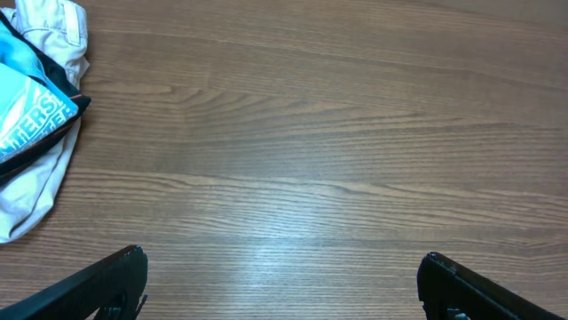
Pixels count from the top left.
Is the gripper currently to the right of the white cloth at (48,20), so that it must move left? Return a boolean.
True
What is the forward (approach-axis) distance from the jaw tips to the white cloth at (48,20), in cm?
27 centimeters in the pointing direction.
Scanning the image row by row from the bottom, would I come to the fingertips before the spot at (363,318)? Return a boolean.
False.
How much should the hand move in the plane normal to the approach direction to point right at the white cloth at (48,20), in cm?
It's 26 centimeters left and 7 centimeters up in the gripper's frame.
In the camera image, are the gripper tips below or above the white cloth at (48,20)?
The gripper tips appear below the white cloth at (48,20) in the camera image.
